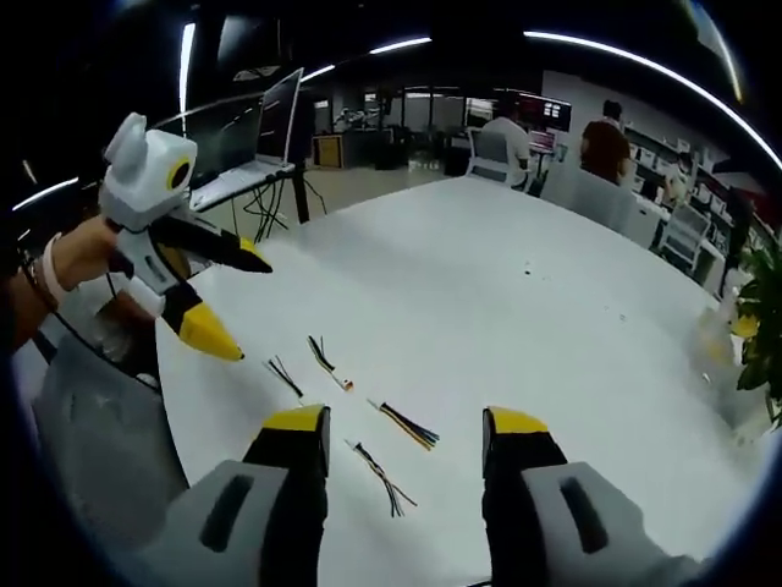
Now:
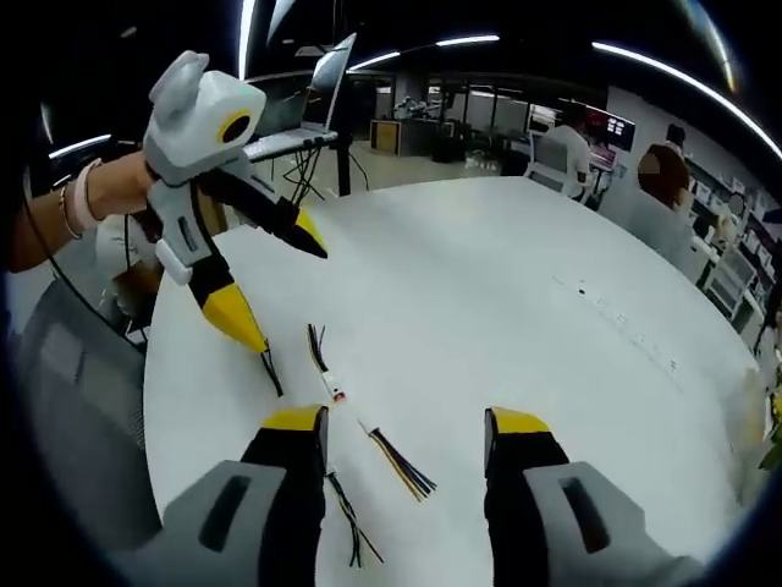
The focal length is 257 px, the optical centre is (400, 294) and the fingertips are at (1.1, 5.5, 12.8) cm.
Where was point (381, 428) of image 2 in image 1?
[387, 402]
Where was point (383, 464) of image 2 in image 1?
[394, 428]
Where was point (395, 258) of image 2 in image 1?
[367, 271]
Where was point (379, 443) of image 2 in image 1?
[388, 413]
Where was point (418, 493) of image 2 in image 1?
[427, 444]
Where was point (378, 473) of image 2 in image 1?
[392, 436]
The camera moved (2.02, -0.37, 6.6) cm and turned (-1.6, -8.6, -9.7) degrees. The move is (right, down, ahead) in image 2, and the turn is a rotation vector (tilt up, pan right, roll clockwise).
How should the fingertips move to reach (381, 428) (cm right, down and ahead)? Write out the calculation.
Match in image 1: (387, 402)
Lens distortion: too large to triangulate
Estimated depth ≈ 18.3 cm
Right of the camera ≈ -1.5 cm
Down from the camera ≈ 10.6 cm
Offset = (right, down, depth) - fingertips = (-1.5, 10.6, 18.3) - (1.1, 5.5, 12.8) = (-2.6, 5.1, 5.5) cm
Would closing now pinch that exact spot? no
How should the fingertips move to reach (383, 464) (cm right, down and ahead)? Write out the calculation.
Match in image 1: (394, 428)
Lens distortion: too large to triangulate
Estimated depth ≈ 16.0 cm
Right of the camera ≈ -1.3 cm
Down from the camera ≈ 12.6 cm
Offset = (right, down, depth) - fingertips = (-1.3, 12.6, 16.0) - (1.1, 5.5, 12.8) = (-2.4, 7.1, 3.2) cm
Would closing now pinch that exact spot? no
